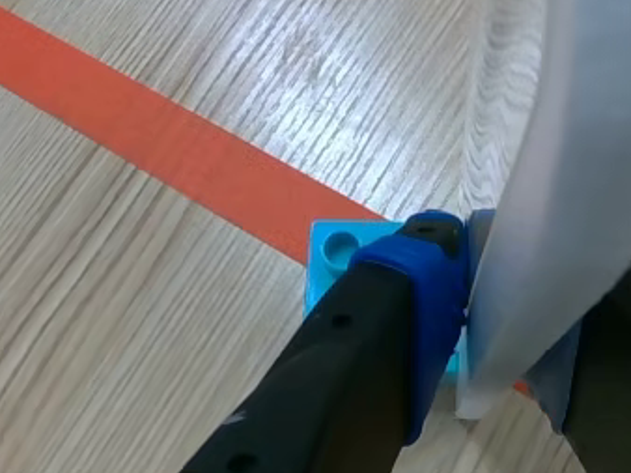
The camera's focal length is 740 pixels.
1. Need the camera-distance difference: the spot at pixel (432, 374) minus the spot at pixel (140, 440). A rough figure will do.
-8 centimeters.
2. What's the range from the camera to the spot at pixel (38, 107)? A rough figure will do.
23 centimeters.
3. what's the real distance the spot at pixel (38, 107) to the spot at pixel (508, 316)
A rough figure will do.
18 centimeters.
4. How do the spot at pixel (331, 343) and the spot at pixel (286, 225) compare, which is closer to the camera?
The spot at pixel (331, 343).
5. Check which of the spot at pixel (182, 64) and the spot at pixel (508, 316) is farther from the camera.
The spot at pixel (182, 64).
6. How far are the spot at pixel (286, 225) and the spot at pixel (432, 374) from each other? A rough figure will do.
9 centimeters.
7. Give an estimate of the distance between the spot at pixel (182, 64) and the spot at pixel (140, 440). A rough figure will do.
10 centimeters.
